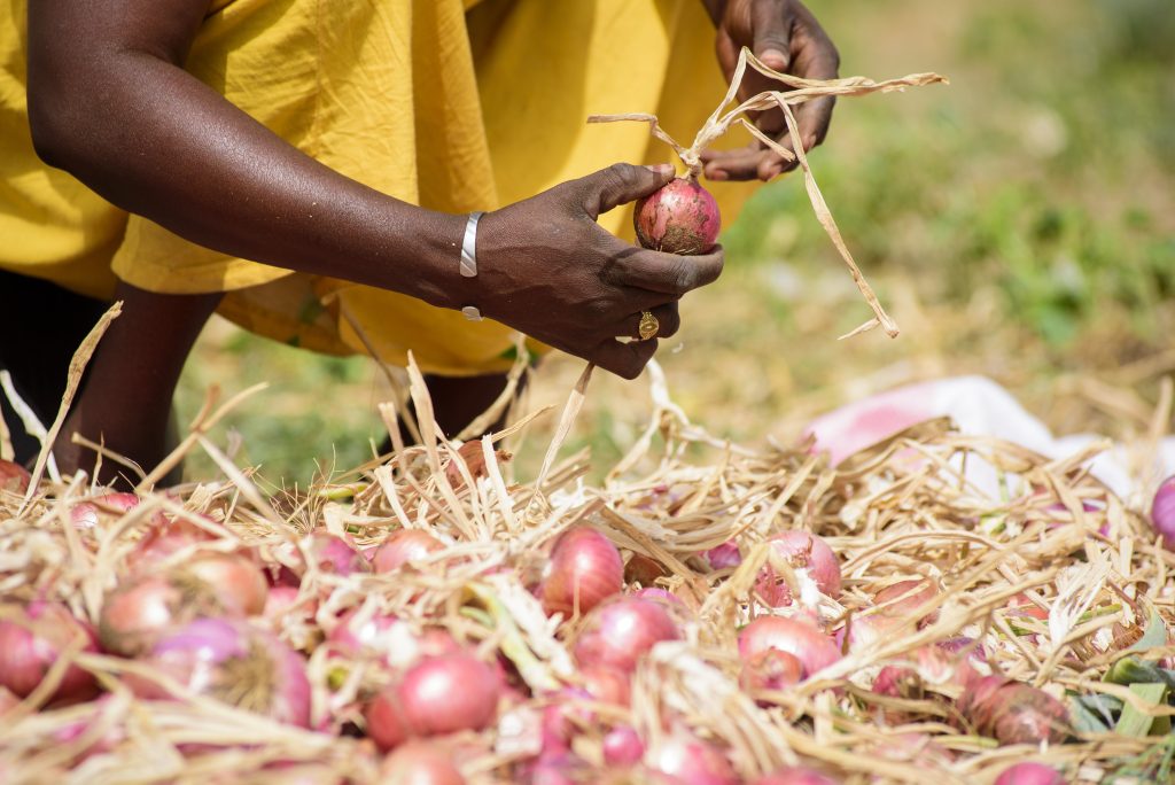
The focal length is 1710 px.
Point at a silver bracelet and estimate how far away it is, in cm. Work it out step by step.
Pixel: (471, 259)
Edges: (471, 320), (474, 210)
Span in pixels = sqrt((474 - 471)**2 + (320 - 210)**2) = 110 px
Actual span ~ 5.7 cm
Depth = focal length * actual span / span in pixels = 1710 * 5.7 / 110 = 88.6 cm
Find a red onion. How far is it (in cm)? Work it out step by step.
Pixel: (233, 668)
Edges: (153, 649), (308, 689)
Span in pixels = sqrt((308 - 153)**2 + (689 - 649)**2) = 160 px
Actual span ~ 7.0 cm
Depth = focal length * actual span / span in pixels = 1710 * 7.0 / 160 = 74.8 cm
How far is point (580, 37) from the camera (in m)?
1.143
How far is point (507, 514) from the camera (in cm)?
89.5
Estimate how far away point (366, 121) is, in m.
1.006
